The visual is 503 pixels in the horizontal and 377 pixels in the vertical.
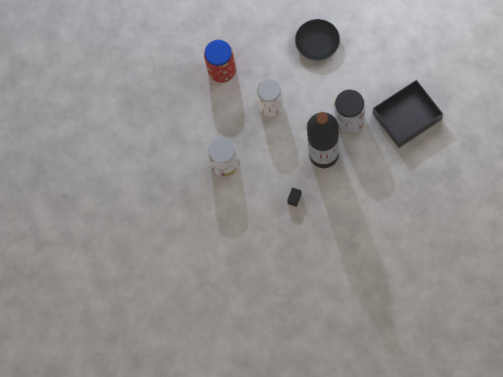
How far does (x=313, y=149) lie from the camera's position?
3823mm

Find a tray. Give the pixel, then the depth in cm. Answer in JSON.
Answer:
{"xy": [407, 113], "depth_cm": 398.1}

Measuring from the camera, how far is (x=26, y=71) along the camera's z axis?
4108 mm

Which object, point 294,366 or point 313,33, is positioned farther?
point 313,33

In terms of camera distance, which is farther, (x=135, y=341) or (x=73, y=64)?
(x=73, y=64)

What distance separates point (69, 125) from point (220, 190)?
1.657 ft

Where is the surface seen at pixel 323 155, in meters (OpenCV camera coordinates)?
(0.205, -0.093, 3.842)

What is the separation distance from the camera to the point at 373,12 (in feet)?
13.420

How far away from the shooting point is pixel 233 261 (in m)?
3.883

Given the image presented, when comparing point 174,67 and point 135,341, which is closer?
point 135,341

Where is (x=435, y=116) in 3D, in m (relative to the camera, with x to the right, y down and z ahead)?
(0.542, -0.212, 3.972)

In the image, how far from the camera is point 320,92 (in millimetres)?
4023

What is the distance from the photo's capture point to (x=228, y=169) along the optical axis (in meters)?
3.903

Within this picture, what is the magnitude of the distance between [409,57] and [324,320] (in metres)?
0.843

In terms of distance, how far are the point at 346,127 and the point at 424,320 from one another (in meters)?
0.605

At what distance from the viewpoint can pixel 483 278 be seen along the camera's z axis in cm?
381.9

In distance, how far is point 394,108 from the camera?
3.988m

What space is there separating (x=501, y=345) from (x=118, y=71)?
140.0 cm
